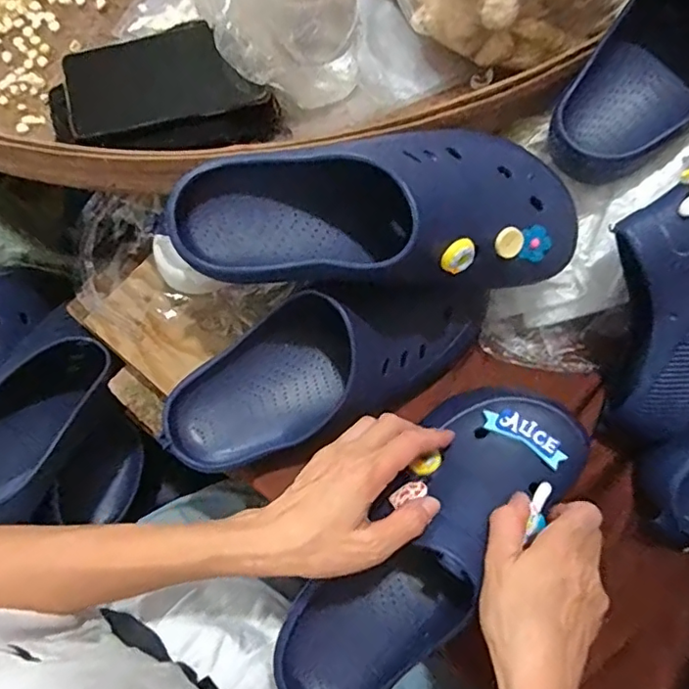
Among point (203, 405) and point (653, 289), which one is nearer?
point (653, 289)

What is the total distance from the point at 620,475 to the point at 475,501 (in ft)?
0.517

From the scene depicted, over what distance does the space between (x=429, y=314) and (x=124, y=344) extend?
26.5 centimetres

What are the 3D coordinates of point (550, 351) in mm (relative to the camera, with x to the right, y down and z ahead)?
(182, 6, 498)

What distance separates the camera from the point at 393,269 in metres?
0.422

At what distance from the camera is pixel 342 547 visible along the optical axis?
1.098 feet

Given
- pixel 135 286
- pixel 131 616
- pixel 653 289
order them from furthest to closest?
pixel 135 286
pixel 131 616
pixel 653 289

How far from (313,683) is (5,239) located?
82.7 centimetres

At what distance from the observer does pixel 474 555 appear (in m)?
0.359

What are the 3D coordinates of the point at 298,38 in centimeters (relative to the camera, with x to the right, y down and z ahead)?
(-3.6, -23.9, 44.1)

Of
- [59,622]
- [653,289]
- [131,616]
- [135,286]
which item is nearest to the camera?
[59,622]

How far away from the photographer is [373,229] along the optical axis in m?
0.483

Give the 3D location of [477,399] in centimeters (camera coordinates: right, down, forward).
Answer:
(10.6, 4.4, 45.0)

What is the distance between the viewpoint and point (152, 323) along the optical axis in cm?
50.0

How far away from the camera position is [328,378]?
46.8 cm

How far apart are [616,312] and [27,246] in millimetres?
863

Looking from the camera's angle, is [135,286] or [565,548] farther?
[135,286]

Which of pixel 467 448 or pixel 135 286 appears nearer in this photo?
pixel 467 448

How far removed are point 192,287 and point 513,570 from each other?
31.6 cm

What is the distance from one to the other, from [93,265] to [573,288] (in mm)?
444

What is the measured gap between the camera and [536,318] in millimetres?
498

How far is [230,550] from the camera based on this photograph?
13.14 inches

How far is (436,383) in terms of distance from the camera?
19.37 inches
